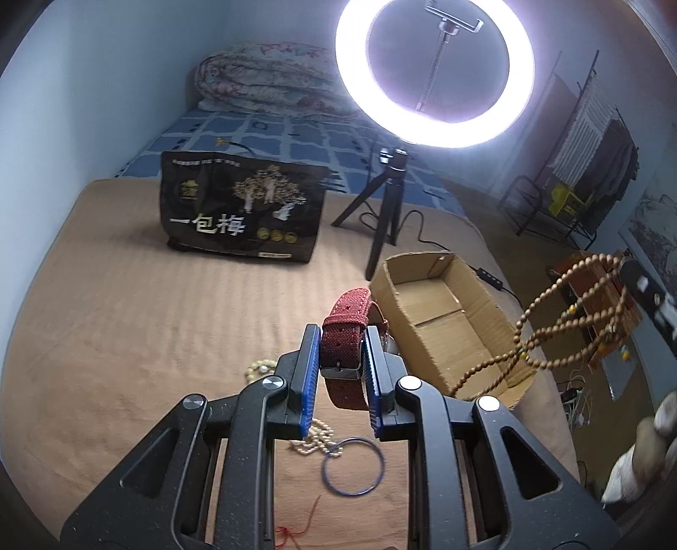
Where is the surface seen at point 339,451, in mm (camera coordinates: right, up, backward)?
(0, -196, -227)

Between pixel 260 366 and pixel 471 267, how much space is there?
47.1 centimetres

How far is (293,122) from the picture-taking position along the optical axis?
89.1 centimetres

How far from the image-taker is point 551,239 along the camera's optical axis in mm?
1870

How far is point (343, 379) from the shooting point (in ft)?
0.365

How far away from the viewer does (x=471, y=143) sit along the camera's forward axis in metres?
0.300

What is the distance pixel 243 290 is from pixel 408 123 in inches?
12.29

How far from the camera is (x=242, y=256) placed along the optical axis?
37.7cm

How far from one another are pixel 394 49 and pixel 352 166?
0.508 m

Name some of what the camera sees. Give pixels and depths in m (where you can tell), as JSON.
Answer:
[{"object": "lit ring light", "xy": [436, 72]}, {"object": "black printed bag", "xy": [241, 216], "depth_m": 0.339}, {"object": "pearl chain", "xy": [315, 440]}, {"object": "rack", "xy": [523, 228], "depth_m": 1.553}, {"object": "small tripod", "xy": [385, 212], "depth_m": 0.382}, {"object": "red cord", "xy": [285, 531]}]

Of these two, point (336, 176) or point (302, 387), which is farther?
point (336, 176)

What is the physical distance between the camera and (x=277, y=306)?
1.103 feet

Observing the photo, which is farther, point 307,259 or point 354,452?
point 307,259

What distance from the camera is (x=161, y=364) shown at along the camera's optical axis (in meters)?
0.233

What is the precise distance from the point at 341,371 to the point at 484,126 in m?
0.346

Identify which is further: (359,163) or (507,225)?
(507,225)

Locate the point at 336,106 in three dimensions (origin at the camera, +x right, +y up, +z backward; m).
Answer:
(-0.011, 0.669, -0.943)

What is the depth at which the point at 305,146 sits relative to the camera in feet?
2.467
